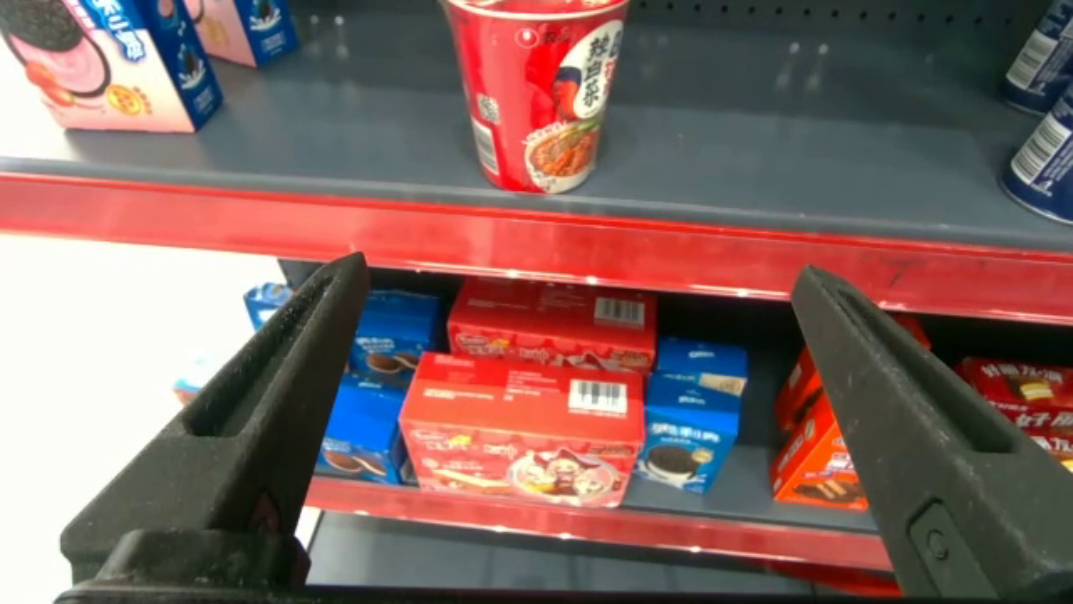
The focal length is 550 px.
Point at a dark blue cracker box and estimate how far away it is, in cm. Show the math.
Location: (362, 450)
Opposite edges: (359, 479), (375, 383)
Size in pixels = sqrt((375 - 359)**2 + (479 - 383)**2) = 97 px
Physical size ~ 11.2 cm
Distance = focal length * physical size / size in pixels = 550 * 11.2 / 97 = 63.5 cm
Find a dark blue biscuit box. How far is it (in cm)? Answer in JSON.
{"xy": [399, 324], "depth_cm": 65.9}
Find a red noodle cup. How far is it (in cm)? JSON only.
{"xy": [539, 47], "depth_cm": 25.9}
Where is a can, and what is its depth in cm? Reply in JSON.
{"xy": [1036, 78], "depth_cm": 38.9}
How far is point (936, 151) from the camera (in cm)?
36.4
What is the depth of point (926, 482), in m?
0.082
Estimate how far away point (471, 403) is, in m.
0.547
